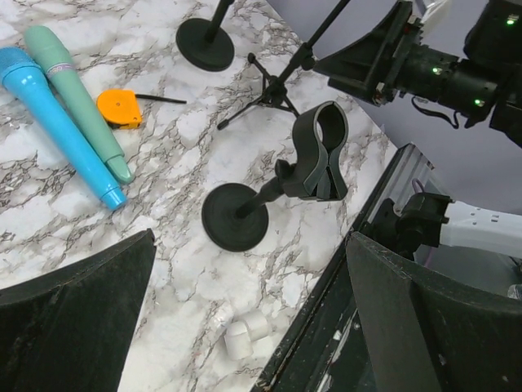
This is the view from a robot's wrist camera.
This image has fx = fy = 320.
Query: left or right of the jaws: the blue microphone
Result: Left
Query: In the direction the gripper is pointing, how far off is the blue microphone, in inches? A rough figure will do.
Result: 11 in
